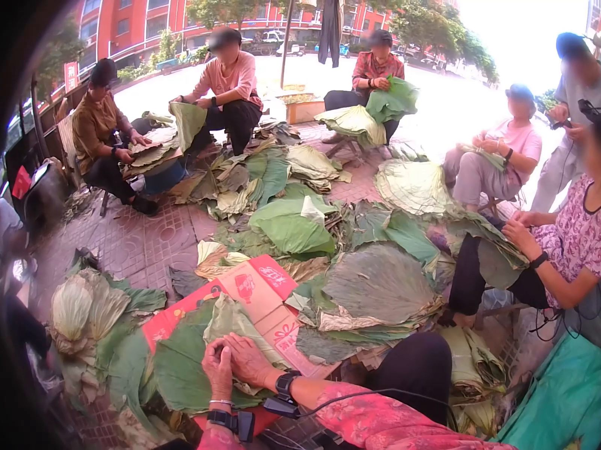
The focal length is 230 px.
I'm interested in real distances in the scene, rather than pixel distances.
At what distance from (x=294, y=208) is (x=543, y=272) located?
978mm

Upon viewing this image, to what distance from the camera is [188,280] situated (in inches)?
34.48

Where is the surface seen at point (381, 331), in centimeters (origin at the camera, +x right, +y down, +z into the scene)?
(19.5, 27.2, 51.1)

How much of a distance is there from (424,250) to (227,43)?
5.571 feet

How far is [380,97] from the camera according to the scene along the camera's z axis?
4.168 ft

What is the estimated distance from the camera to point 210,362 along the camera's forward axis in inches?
15.55

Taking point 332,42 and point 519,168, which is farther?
point 332,42

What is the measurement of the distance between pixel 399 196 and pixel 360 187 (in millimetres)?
248

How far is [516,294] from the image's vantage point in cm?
45.9

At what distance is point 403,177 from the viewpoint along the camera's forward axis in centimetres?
126.5

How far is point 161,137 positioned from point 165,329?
1.174 m

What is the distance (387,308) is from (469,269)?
12.89 inches

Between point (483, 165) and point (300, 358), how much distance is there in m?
1.246

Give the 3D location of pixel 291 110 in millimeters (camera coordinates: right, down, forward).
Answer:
(-118, -1024, 1900)

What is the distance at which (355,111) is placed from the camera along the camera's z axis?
4.501ft

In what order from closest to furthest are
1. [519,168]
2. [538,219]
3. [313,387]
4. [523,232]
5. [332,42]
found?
[313,387] < [523,232] < [538,219] < [519,168] < [332,42]

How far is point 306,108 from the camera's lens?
1.956m

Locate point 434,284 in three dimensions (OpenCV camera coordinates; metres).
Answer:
(0.550, 0.253, 0.821)

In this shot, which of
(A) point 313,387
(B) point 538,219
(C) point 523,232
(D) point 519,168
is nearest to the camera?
(A) point 313,387

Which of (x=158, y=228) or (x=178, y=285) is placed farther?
(x=158, y=228)

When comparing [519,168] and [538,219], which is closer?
[538,219]

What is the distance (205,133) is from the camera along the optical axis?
4.832 ft

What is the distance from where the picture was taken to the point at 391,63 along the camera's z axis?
1.317 m
